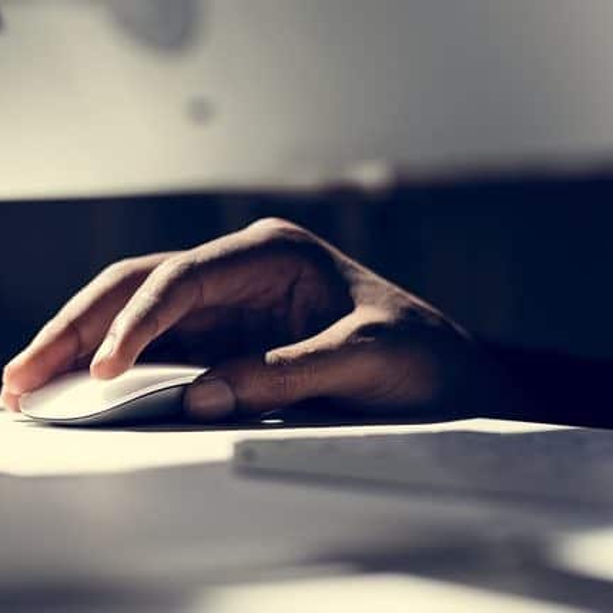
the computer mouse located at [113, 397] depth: 0.893 m
